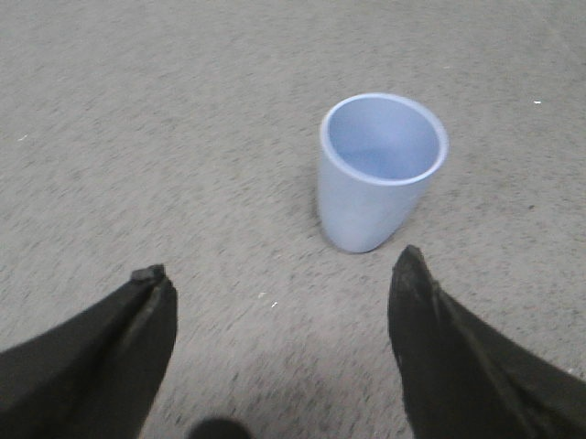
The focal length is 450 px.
[request] If you measured from the camera, would the point at <98, 202> or the point at <113, 421> be closer?
[reply] The point at <113, 421>.
[request] distance camera the point at <419, 366>
Report lengths in centimeters. No need to be exact.
[reply] 10 cm.
[request] Measure how far the point at <121, 38> and the point at <419, 366> are from each other. Report lengths in centimeters. No need to be exact.
[reply] 52 cm.
[request] Which of the point at <121, 38> and the point at <183, 323> is the camera farther from?
[reply] The point at <121, 38>.
[request] Depth check: which is nearer the camera, the point at <282, 38> or the point at <348, 355>?
[reply] The point at <348, 355>.
